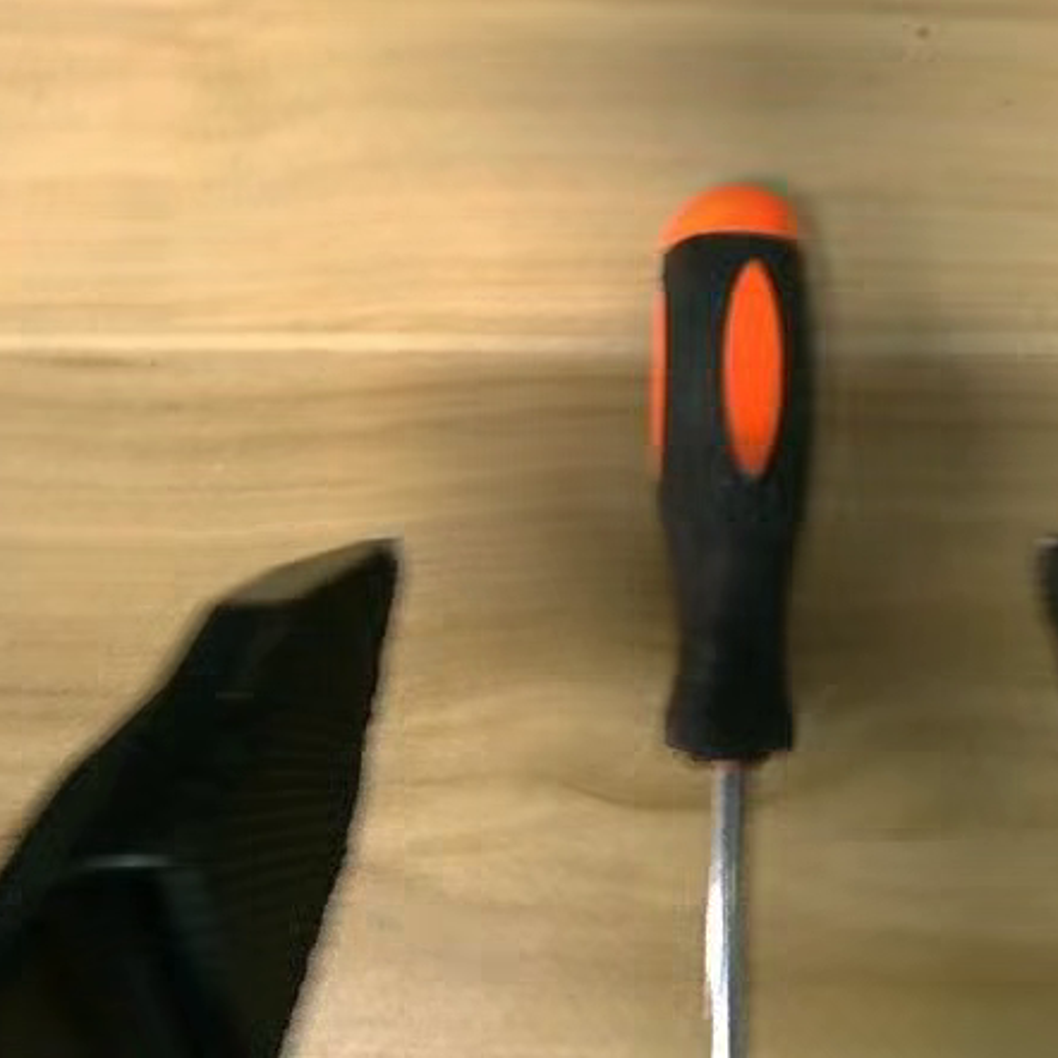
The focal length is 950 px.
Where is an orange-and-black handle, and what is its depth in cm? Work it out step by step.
Position in the image: (733, 353)
Edge pixels: (731, 185), (731, 759)
Span in the image = 759 − 185 = 574 px
True span ≈ 8.9 cm
Distance from the camera = focal length × true span / span in the image = 950 × 8.9 / 574 = 14.7 cm
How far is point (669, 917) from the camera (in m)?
0.14
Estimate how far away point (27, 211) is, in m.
0.17
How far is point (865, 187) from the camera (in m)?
0.18
